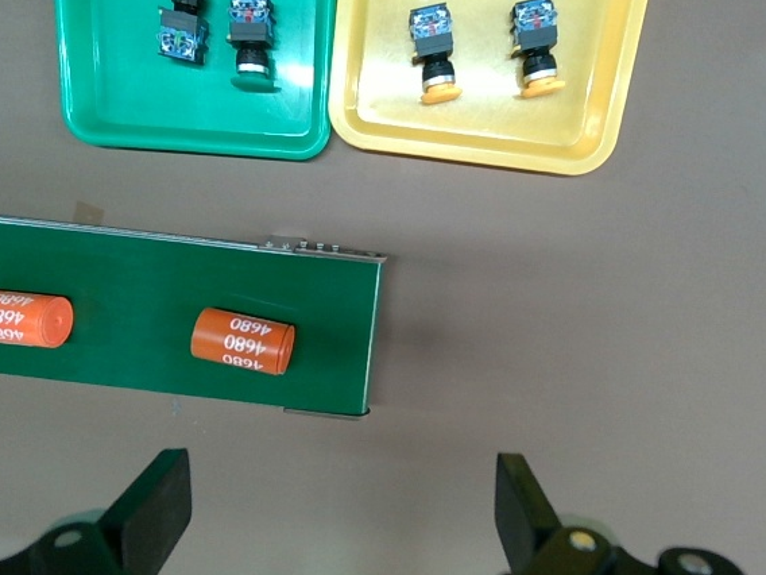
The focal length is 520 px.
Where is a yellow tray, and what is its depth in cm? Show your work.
Position in the image: (563, 132)
Edges: (334, 39), (631, 64)
Apparent size = sqrt((631 - 334)^2 + (64 - 39)^2) = 298 px
True size: about 26.5 cm
Distance = focal length * true size / apparent size = 520 * 26.5 / 298 = 46.2 cm
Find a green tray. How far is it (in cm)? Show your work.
Position in the image: (128, 97)
Edges: (60, 54), (329, 54)
Apparent size = 329 - 60 = 269 px
True size: about 24.8 cm
Distance = focal length * true size / apparent size = 520 * 24.8 / 269 = 47.9 cm
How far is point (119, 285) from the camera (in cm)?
47.6
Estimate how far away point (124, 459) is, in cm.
59.9
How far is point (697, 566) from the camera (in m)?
0.094
